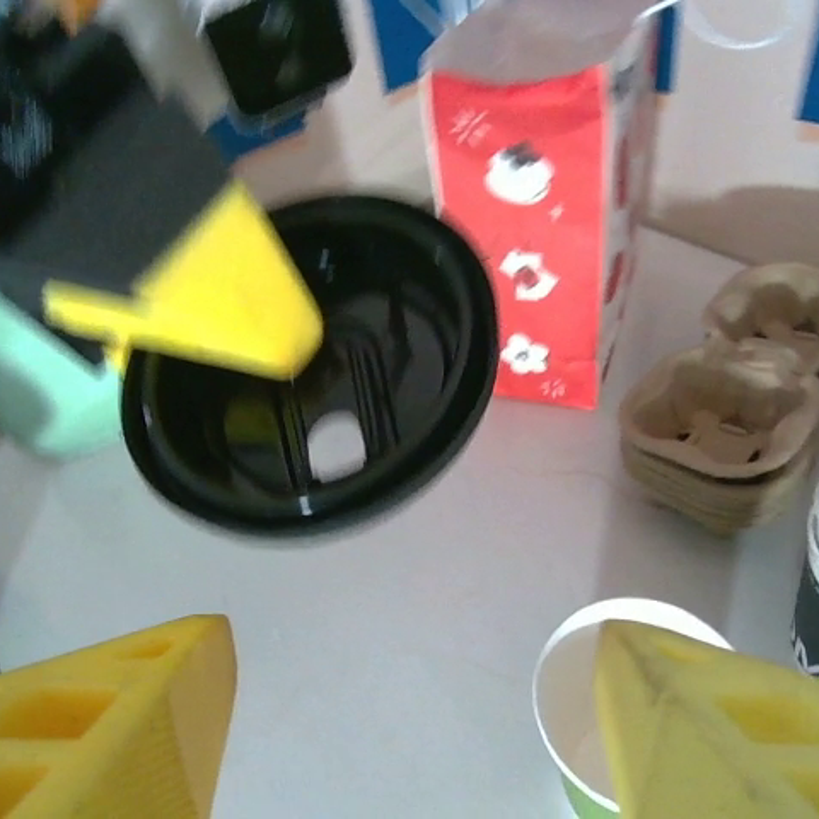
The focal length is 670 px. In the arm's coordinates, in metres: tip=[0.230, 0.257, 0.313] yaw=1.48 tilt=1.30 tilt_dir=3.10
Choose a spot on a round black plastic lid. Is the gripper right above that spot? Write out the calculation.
Round black plastic lid: at (253, 453)
Going straight down, the gripper lands: below the image
Offset right in the image ≈ -0.042 m
Offset up in the image ≈ 0.062 m
Image right, in the arm's axes = (cos(yaw), sin(yaw)) = (cos(1.48), sin(1.48)) = (0.091, 0.996)
Image up, in the arm's axes = (-sin(yaw), cos(yaw)) = (-0.996, 0.091)
Move = offset right × image right + offset up × image up = -0.042 × (0.091, 0.996) + 0.062 × (-0.996, 0.091) = (-0.066, -0.036) m
Goal = tip + move = (0.230, 0.257) + (-0.066, -0.036) = (0.164, 0.221) m
Distance to move = √((-0.066)² + (-0.036)²) = 0.075 m
Lined up (within 0.02 m)? 0.075 ≥ 0.02, so no
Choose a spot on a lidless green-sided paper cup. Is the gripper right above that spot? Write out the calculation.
Lidless green-sided paper cup: at (560, 678)
Going straight down, the gripper lands: below the image
Offset right in the image ≈ 0.032 m
Offset up in the image ≈ 0.097 m
Image right, in the arm's axes = (cos(yaw), sin(yaw)) = (cos(1.48), sin(1.48)) = (0.091, 0.996)
Image up, in the arm's axes = (-sin(yaw), cos(yaw)) = (-0.996, 0.091)
Move = offset right × image right + offset up × image up = 0.032 × (0.091, 0.996) + 0.097 × (-0.996, 0.091) = (-0.094, 0.041) m
Goal = tip + move = (0.230, 0.257) + (-0.094, 0.041) = (0.136, 0.298) m
Distance to move = √((-0.094)² + 0.041²) = 0.103 m
Lined up (within 0.02 m)? 0.103 ≥ 0.02, so no
